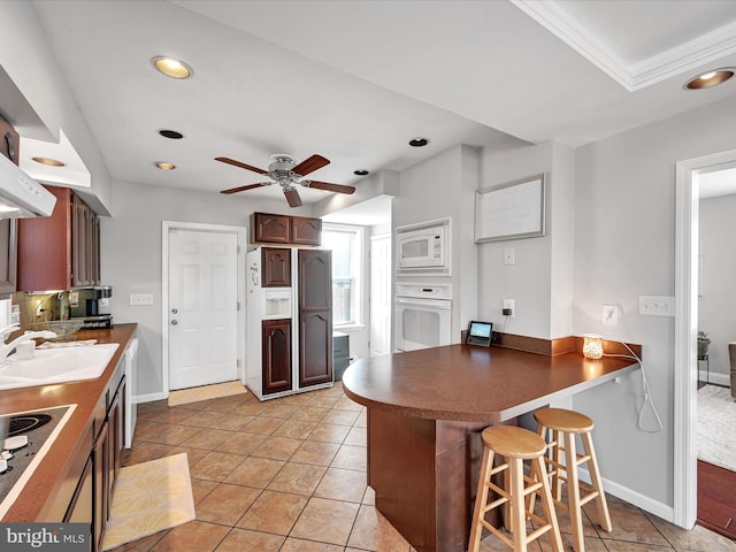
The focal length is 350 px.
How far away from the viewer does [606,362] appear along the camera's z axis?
2.11 metres

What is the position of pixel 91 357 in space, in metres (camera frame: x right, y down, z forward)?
(-1.68, 0.49, 2.13)

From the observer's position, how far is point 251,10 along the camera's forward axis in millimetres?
1161

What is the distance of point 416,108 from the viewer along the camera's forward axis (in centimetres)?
221

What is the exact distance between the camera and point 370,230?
552 cm

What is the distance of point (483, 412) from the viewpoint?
4.36ft

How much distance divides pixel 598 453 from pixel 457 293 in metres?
1.36

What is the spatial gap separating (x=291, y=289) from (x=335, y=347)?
104 cm

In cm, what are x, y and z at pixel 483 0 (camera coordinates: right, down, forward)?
(37, -89, 114)

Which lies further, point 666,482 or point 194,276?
point 194,276

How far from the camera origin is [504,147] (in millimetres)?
2617

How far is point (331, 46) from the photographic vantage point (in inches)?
53.2

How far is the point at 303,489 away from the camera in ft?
7.50

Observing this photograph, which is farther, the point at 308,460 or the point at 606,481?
the point at 308,460

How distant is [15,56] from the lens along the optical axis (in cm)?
119

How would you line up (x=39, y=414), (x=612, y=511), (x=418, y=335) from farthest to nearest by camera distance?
(x=418, y=335), (x=612, y=511), (x=39, y=414)

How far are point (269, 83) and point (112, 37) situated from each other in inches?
27.5

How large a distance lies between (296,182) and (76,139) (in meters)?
1.42

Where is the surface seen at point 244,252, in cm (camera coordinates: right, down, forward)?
(-159, -30, 451)

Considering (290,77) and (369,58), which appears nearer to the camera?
(369,58)

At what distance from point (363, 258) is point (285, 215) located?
5.09ft

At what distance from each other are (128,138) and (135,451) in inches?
96.1

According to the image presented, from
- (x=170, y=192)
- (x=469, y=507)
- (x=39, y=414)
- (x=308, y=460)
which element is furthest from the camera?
(x=170, y=192)
